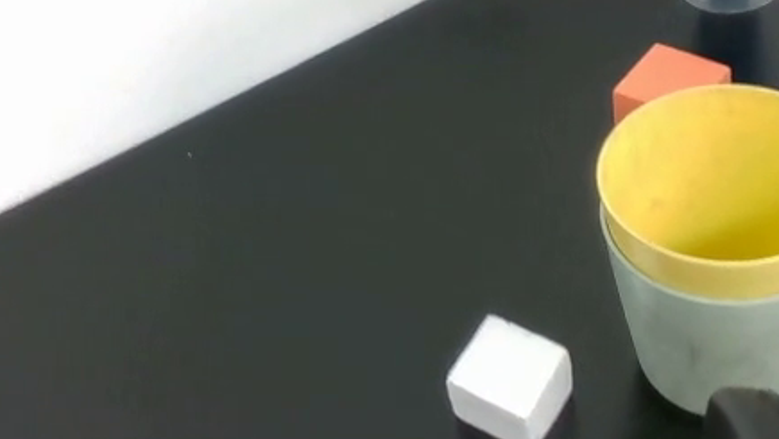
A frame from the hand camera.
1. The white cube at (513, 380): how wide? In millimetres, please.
43 mm
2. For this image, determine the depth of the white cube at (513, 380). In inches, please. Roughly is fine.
16 in
